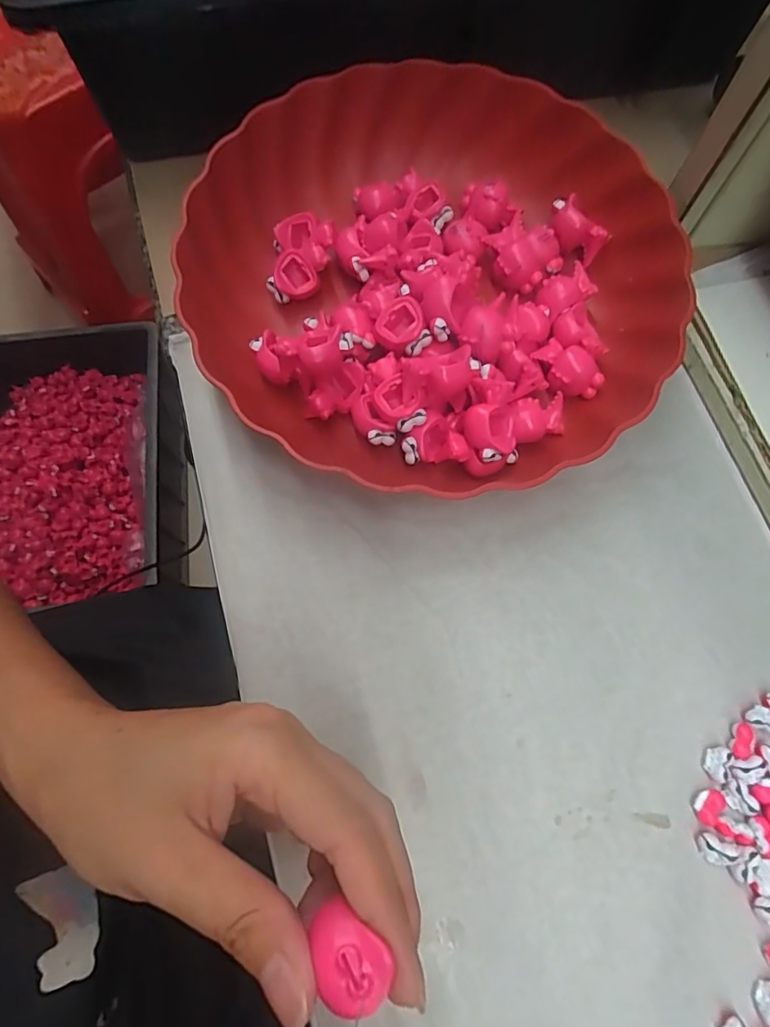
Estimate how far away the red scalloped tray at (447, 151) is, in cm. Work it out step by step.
Opposite edges: (175, 285), (693, 285)
True size ≈ 27.0 cm
Size in pixels = 693 - 175 = 518 px
Focal length ≈ 530 px
Distance = focal length × true size / size in pixels = 530 × 27.0 / 518 = 27.6 cm
